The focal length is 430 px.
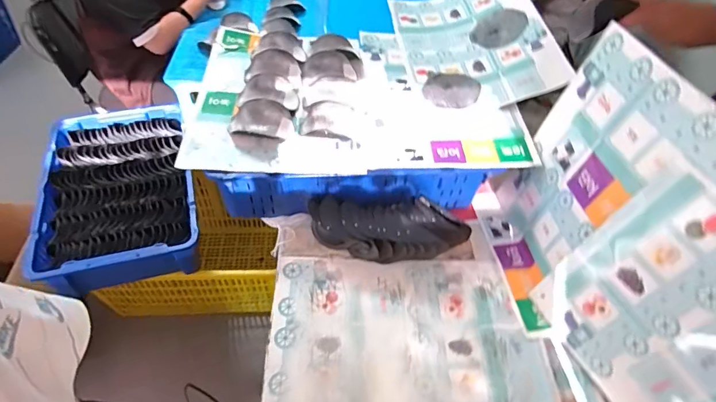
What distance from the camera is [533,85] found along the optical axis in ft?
3.495

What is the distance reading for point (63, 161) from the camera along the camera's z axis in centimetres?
139.2

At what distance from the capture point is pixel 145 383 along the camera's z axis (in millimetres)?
1522

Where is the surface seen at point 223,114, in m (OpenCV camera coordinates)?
(-0.315, -0.203, 1.013)

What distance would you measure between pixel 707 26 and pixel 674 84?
1.685 ft

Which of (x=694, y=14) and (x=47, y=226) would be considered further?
(x=47, y=226)

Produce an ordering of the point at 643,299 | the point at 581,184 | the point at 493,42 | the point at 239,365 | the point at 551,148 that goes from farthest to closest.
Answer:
the point at 239,365
the point at 493,42
the point at 551,148
the point at 581,184
the point at 643,299

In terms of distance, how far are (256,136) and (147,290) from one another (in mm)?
831

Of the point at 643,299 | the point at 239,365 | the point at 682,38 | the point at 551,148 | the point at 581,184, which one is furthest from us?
the point at 239,365

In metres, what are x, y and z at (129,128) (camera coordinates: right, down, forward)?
(-0.805, -0.254, 1.517)

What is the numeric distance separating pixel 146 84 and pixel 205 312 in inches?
35.68

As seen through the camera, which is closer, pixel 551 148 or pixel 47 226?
pixel 551 148

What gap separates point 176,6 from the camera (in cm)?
156.0

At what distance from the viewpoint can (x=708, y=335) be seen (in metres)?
0.651

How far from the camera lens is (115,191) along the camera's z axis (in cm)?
136.1

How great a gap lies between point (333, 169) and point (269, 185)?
0.139 m

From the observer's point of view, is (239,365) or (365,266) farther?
(239,365)

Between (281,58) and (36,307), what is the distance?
93.5 centimetres

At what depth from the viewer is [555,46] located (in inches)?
44.01

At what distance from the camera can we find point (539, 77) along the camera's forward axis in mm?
1070

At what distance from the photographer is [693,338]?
2.190 ft

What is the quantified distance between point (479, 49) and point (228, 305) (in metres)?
1.267

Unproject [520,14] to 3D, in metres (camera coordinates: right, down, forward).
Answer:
(0.461, -0.530, 1.226)
